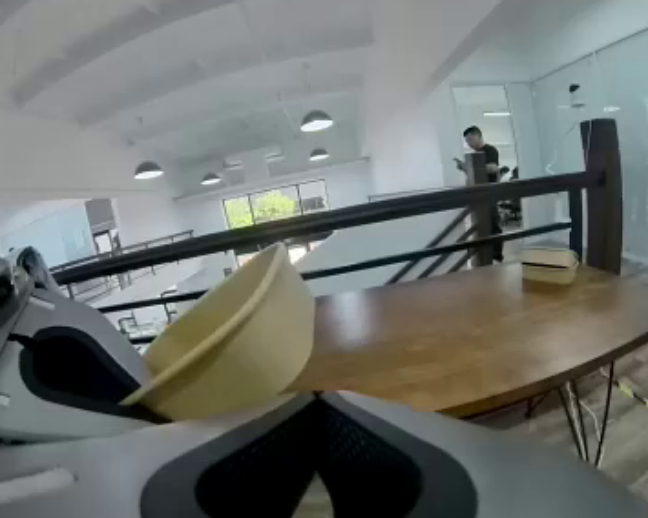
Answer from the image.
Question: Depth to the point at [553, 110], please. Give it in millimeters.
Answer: 2681 millimeters

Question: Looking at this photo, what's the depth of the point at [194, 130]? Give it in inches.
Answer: 208.7 inches

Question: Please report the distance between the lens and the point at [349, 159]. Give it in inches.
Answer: 254.1 inches

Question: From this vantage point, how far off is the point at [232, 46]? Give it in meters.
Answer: 3.243 meters

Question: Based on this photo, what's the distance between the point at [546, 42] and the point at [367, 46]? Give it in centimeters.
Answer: 258.9 centimeters

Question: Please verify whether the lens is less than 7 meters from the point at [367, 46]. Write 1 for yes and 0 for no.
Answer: 1

